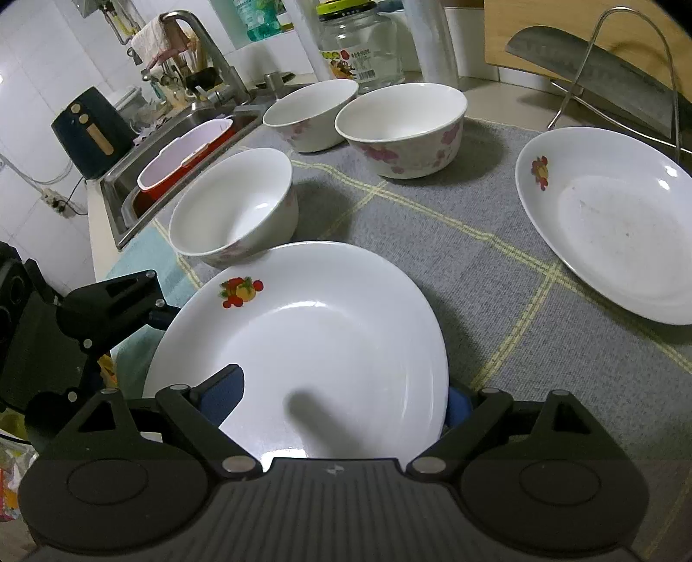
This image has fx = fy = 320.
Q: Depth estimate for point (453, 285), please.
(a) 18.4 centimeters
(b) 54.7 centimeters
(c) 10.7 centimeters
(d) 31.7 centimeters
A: (a) 18.4 centimeters
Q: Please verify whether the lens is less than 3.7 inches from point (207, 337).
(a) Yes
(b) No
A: (b) No
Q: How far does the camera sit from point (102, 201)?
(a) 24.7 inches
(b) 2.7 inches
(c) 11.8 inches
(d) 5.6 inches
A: (a) 24.7 inches
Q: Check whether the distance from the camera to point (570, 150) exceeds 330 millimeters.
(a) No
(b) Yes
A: (a) No
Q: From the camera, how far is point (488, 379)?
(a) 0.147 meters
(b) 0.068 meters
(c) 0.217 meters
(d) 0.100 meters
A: (a) 0.147 meters
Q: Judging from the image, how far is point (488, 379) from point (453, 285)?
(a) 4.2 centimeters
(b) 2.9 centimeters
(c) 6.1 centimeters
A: (c) 6.1 centimeters
